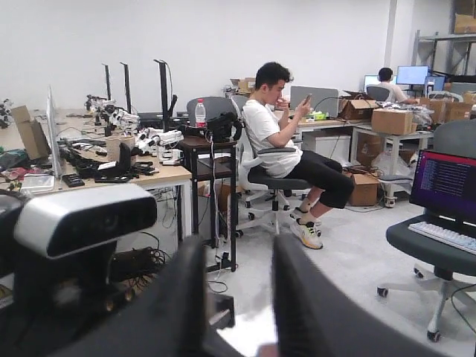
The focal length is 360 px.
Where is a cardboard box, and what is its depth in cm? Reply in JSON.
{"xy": [30, 129], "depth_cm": 188.0}
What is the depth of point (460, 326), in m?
1.773
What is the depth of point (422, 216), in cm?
198.7
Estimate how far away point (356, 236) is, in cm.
270.7
